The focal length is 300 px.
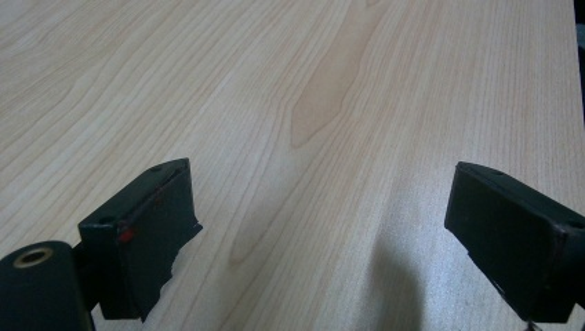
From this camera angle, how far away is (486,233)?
0.254 feet

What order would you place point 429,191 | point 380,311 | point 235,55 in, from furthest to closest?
point 235,55 → point 429,191 → point 380,311

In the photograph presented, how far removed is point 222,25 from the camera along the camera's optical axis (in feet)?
0.630

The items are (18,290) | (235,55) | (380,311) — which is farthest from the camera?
(235,55)

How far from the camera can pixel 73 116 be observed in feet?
0.498

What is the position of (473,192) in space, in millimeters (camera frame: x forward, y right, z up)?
(82, 50, -7)

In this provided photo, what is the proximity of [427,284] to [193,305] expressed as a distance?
83mm

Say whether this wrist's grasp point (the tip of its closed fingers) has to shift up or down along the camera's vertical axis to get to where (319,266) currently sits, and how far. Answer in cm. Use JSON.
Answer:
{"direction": "down", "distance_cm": 3.1}

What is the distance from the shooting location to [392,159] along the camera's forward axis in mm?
136

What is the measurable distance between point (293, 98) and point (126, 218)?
110 millimetres

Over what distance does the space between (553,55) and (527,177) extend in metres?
0.098

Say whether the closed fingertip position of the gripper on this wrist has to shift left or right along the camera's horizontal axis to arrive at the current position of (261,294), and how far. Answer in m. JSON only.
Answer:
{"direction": "left", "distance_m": 0.021}

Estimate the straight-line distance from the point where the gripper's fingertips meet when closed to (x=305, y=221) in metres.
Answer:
0.018

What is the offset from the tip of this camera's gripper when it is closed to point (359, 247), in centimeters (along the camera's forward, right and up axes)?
(0.2, 1.6, -2.5)

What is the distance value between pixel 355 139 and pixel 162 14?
0.520ft

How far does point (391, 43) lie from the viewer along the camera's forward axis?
0.182 m

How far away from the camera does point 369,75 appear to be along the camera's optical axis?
16.6 centimetres

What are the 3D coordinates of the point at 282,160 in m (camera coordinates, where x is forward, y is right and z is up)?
(0.136, -0.004, 0.002)

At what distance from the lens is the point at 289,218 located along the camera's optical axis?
0.121 m

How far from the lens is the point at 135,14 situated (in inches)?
7.87

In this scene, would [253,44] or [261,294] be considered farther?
[253,44]

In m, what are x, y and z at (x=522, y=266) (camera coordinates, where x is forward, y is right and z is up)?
(0.067, 0.052, -0.023)

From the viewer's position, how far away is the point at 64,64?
0.569 ft

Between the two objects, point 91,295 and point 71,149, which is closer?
point 91,295

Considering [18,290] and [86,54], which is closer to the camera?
[18,290]

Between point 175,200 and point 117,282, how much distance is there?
0.025m
